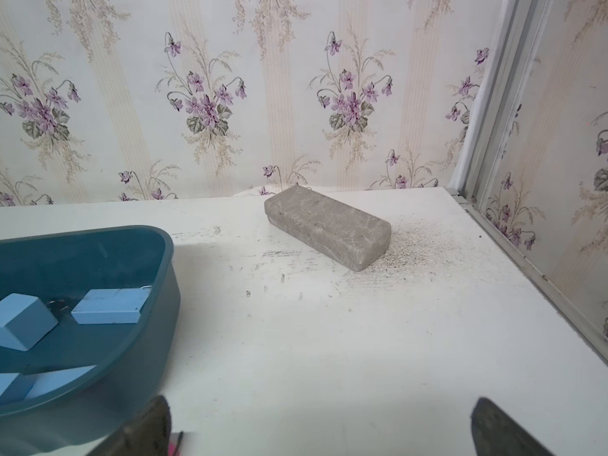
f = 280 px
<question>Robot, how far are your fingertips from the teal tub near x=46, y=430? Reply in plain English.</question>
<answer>I estimate 18.9 centimeters.</answer>
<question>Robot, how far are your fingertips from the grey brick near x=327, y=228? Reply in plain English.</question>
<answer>I estimate 24.3 centimeters.</answer>
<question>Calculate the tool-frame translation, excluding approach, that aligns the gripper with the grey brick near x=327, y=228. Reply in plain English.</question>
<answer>You'd move 0.2 centimeters right and 3.6 centimeters down.</answer>
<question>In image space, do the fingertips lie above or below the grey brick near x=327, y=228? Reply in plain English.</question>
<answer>The fingertips appear below the grey brick near x=327, y=228 in the image.</answer>
